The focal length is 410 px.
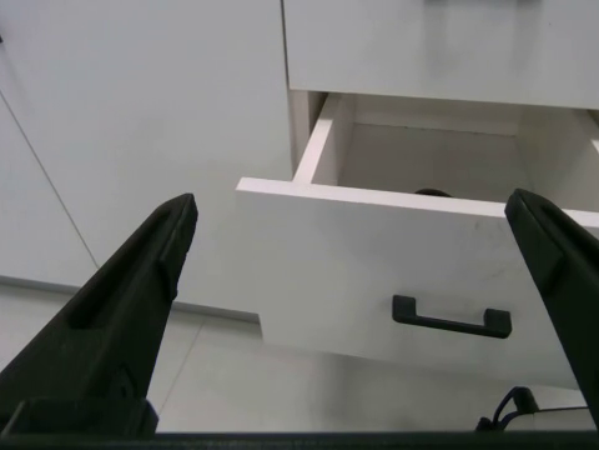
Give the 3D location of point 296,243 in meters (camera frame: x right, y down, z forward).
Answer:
(-0.002, 0.015, 0.346)

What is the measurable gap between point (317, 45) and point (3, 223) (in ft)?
2.068

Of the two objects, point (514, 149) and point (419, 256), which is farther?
point (514, 149)

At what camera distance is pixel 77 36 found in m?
0.473

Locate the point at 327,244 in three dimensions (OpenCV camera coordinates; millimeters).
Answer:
(24, 16, 338)

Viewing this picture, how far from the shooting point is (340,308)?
390 millimetres

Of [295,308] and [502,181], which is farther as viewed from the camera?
[502,181]

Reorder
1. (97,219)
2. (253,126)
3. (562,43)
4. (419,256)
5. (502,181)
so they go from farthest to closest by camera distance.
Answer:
(97,219) → (502,181) → (253,126) → (562,43) → (419,256)

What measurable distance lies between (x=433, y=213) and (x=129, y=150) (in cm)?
42.6

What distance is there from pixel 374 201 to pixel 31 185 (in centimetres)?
57.7

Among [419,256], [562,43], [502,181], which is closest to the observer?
[419,256]

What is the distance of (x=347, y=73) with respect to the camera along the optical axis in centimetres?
42.8

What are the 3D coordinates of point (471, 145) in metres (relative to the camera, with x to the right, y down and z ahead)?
(0.276, -0.127, 0.645)

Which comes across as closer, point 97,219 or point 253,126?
point 253,126

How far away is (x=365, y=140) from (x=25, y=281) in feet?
2.615

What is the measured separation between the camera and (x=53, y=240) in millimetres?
727

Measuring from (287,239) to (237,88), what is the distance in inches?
8.37

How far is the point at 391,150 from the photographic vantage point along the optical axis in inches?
25.44

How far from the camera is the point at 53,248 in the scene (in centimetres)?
74.1

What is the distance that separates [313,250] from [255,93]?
215mm

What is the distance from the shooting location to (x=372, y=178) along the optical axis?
0.602 meters

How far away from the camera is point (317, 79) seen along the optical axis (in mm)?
439

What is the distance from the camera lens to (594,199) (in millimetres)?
408
